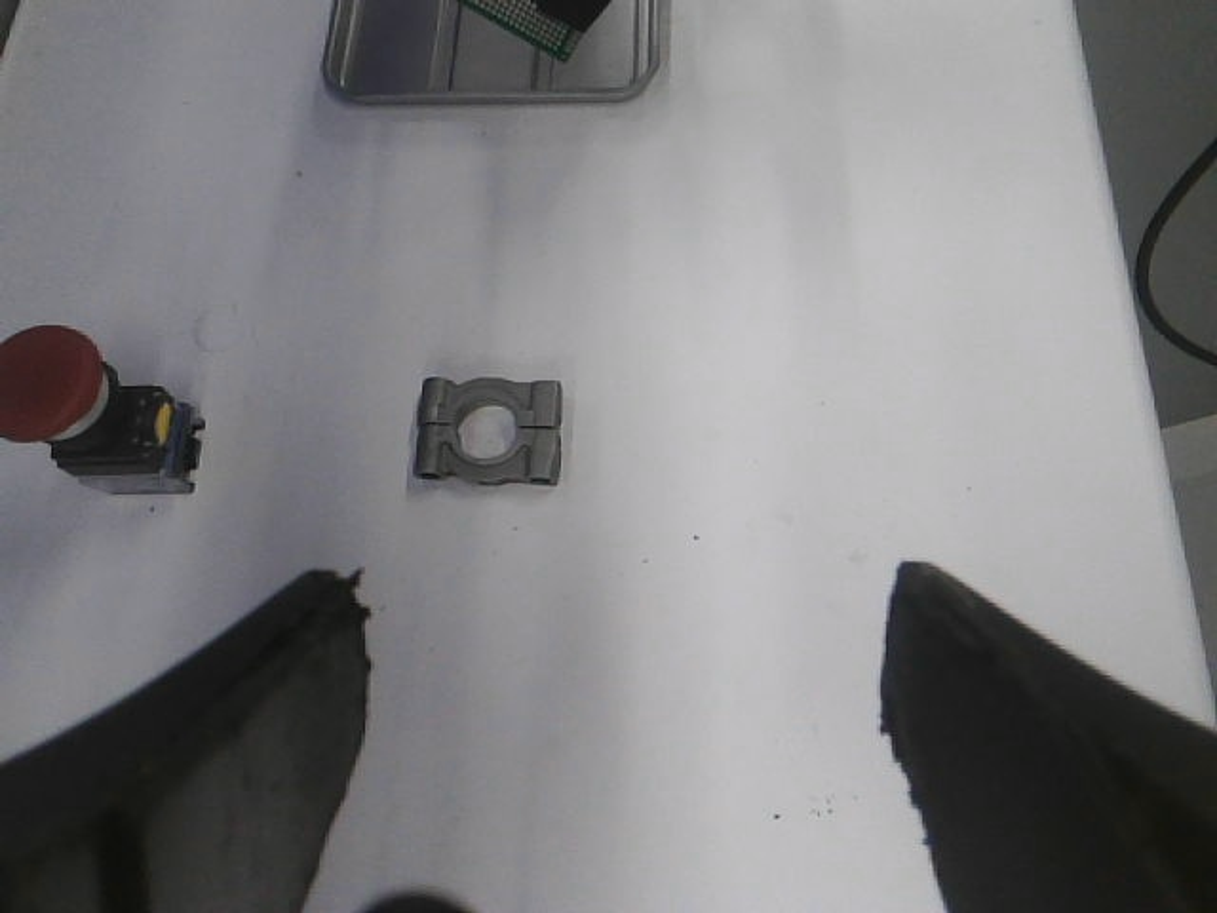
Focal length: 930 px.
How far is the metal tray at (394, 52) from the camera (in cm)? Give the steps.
True size ~ 14.9 cm
Opposite edges: (326, 52), (662, 52)
Apparent size = 662 - 326 = 336 px
Depth = focal length * true size / apparent size = 930 * 14.9 / 336 = 41.2 cm
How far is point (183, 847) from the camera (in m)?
0.074
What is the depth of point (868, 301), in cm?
36.2
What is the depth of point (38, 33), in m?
0.442
